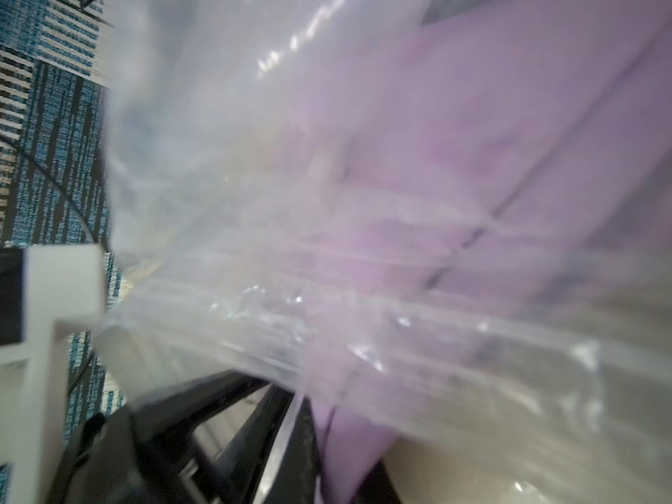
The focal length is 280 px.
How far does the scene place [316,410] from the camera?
0.083 metres

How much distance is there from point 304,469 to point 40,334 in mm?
100

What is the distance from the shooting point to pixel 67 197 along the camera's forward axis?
425 millimetres

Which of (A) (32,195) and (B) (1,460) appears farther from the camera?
(A) (32,195)

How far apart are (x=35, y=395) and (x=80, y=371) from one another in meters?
0.485

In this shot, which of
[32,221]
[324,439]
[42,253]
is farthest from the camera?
[32,221]

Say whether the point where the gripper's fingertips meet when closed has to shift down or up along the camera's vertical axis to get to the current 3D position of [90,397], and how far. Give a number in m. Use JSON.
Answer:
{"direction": "down", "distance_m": 0.169}

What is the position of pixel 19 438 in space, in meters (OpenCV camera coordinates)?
(-0.100, 0.055, 0.087)

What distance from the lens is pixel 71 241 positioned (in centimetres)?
42.8

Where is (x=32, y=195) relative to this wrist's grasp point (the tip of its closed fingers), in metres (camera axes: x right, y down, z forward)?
(-0.442, -0.127, 0.305)

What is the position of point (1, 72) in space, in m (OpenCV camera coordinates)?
(-0.466, -0.233, 0.380)

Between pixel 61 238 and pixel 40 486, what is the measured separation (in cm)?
47.1

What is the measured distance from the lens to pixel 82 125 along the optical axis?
43.7 cm

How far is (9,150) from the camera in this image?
1.262 ft

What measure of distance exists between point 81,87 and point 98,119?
0.046 meters

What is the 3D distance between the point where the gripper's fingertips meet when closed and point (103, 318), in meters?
0.094

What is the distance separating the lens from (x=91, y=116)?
44.5cm

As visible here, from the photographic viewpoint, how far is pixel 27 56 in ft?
1.300

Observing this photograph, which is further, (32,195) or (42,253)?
(32,195)

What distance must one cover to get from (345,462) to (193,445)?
8.6cm

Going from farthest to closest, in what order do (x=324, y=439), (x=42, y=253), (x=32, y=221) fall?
(x=32, y=221)
(x=42, y=253)
(x=324, y=439)

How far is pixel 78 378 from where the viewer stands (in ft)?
1.437

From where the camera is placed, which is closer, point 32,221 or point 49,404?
point 49,404

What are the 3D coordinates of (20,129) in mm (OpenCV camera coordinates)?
(-452, -163, 392)

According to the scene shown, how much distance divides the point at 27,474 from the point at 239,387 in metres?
0.072

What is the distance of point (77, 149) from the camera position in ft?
1.424

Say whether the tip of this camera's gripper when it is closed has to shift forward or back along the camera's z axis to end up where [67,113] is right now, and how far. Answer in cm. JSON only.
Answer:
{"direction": "forward", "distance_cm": 33.0}
